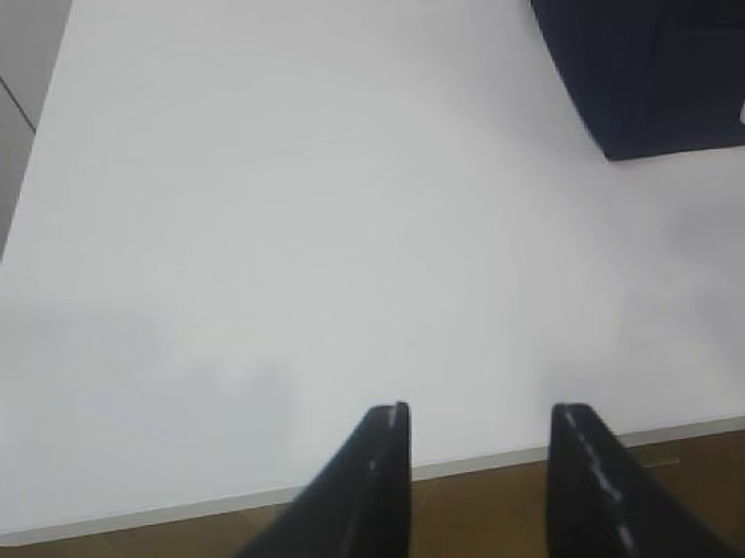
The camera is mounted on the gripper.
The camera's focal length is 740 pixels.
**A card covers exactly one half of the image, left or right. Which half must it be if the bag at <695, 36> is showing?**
left

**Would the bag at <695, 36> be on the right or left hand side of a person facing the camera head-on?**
left

